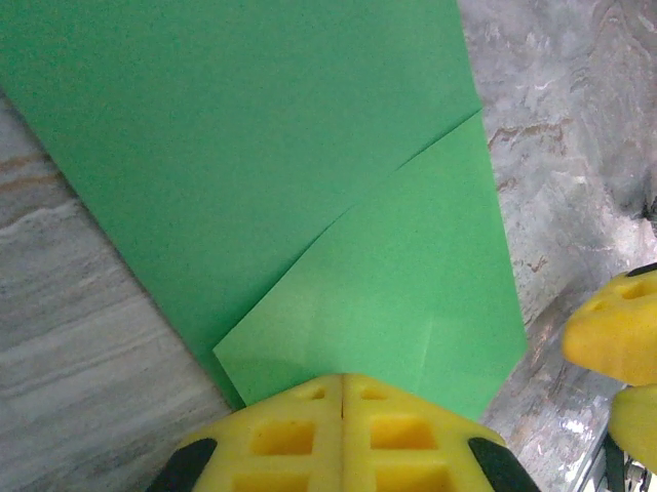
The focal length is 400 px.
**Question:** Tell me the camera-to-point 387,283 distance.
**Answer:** 10.0 centimetres

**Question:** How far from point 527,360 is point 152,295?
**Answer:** 14.7 centimetres

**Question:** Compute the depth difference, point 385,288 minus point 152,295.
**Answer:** 3.4 centimetres

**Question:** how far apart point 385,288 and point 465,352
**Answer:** 4.6 centimetres

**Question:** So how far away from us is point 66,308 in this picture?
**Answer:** 5.8 centimetres

